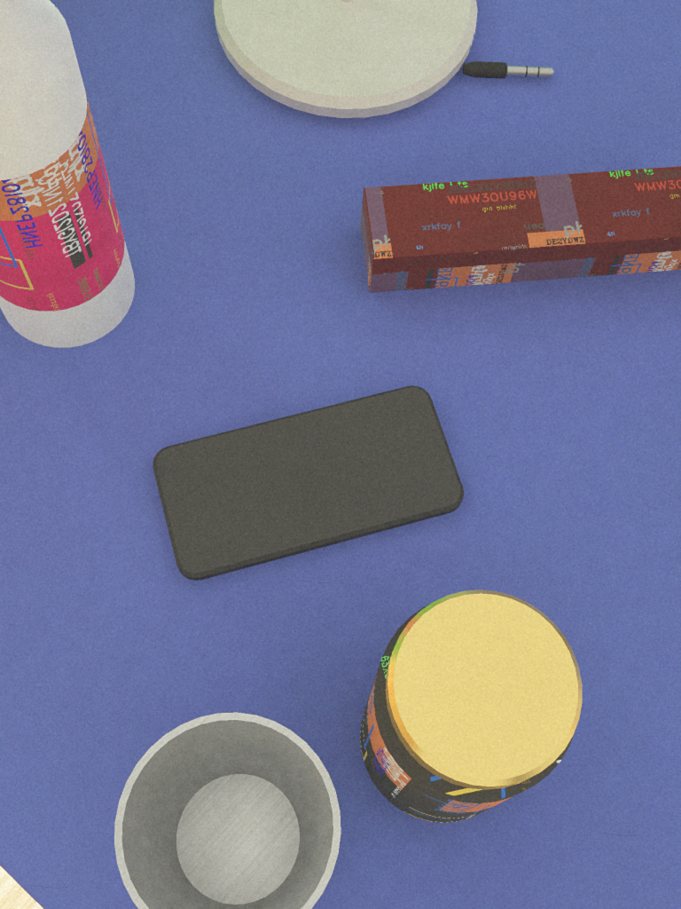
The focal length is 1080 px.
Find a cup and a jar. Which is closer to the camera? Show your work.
Cup: pixel (228, 818), depth ≈ 50.5 cm
Jar: pixel (469, 706), depth ≈ 39.0 cm
Depths: 39.0 < 50.5
Closer to the camera: jar
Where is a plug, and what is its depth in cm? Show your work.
Position in the image: (504, 70)
Edge pixels: (463, 68), (552, 72)
Apparent span = √((552 - 463)² + (72 - 68)²) = 89 px
Real span ≈ 5.6 cm
Distance from the camera = focal length × real span / apparent span = 1080 × 5.6 / 89 = 68.0 cm
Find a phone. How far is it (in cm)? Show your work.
Position in the image: (305, 482)
Edge pixels: (164, 518), (447, 447)
Apparent span = √((447 - 164)² + (518 - 447)²) = 292 px
Real span ≈ 15.3 cm
Distance from the camera = focal length × real span / apparent span = 1080 × 15.3 / 292 = 56.6 cm
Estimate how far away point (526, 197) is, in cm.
60.5
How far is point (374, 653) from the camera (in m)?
0.541
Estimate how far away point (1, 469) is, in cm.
57.1
